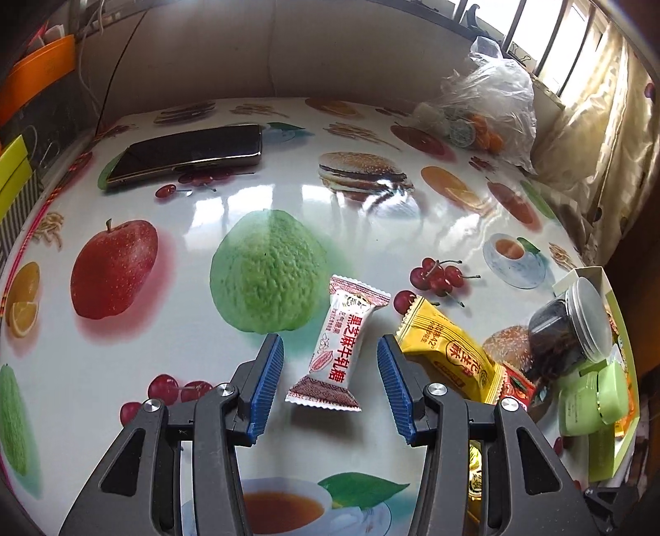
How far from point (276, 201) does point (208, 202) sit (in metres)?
0.052

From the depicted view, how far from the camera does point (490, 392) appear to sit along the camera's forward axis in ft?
0.387

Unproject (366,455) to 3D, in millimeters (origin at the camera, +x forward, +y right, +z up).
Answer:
(102, 19, -89)

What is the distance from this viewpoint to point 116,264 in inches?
5.08

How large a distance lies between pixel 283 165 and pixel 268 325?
5.80 inches

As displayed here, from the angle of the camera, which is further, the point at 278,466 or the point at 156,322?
the point at 156,322

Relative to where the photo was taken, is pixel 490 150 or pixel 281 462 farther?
pixel 490 150

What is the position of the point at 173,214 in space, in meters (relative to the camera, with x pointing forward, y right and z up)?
(0.159, -0.115, 0.046)

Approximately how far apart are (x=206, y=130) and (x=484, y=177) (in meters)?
0.355

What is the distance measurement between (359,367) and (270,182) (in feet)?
0.508

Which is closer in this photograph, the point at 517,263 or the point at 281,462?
the point at 281,462

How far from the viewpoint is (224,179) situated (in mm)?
186

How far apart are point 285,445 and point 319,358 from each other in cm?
4.7

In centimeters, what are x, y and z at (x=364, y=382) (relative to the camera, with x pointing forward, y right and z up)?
(12.4, 1.9, -5.5)

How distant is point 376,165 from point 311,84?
0.781ft

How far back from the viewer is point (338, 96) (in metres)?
0.350

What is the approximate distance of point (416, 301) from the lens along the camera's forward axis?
0.145 m

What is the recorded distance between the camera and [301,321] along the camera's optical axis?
13.6 centimetres

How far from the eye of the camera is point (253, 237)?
0.524 ft

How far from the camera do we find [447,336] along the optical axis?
0.124m

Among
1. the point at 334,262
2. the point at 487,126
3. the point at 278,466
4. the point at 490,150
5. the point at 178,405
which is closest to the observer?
the point at 178,405

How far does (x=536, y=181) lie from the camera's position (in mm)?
434

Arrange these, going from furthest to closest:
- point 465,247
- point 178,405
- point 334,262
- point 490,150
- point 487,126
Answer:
point 490,150
point 487,126
point 465,247
point 334,262
point 178,405
